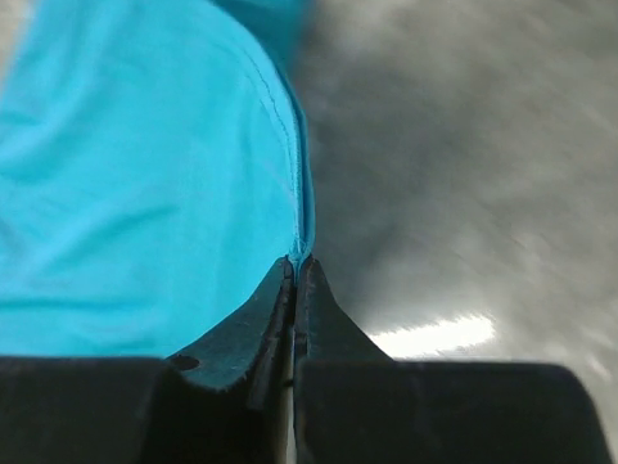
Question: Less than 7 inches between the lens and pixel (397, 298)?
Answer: no

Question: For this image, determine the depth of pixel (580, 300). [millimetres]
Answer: 233 millimetres

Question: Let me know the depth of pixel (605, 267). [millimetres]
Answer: 225 millimetres

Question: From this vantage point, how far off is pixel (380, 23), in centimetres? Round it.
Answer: 25 centimetres

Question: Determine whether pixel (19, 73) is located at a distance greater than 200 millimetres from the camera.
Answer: yes

